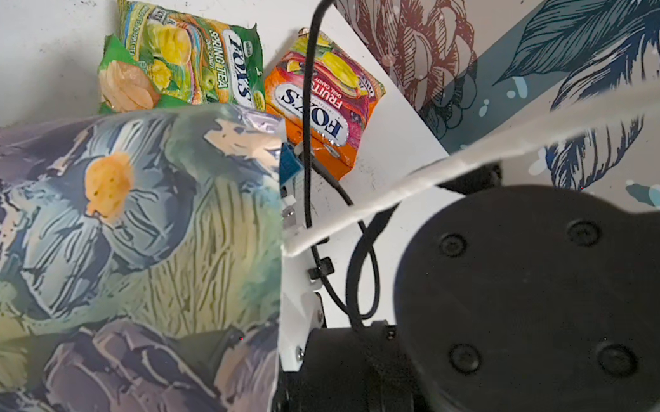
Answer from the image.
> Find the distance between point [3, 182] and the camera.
13.3 centimeters
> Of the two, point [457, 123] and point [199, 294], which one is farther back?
Point [457, 123]
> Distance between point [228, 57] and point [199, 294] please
37.6 centimeters
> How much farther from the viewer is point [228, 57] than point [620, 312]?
33.9 centimeters
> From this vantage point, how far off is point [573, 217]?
11.7 centimeters
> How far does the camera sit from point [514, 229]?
11.9 centimeters
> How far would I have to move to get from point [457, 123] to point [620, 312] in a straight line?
61.3 centimeters
